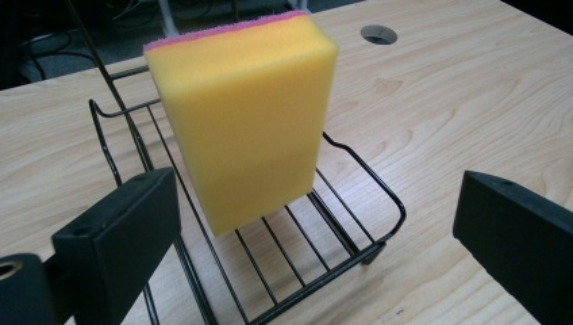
Question: What's the actual width across the thick yellow sponge at (241, 75)?
A: 10.0 cm B: 2.7 cm C: 6.5 cm D: 4.2 cm
Answer: C: 6.5 cm

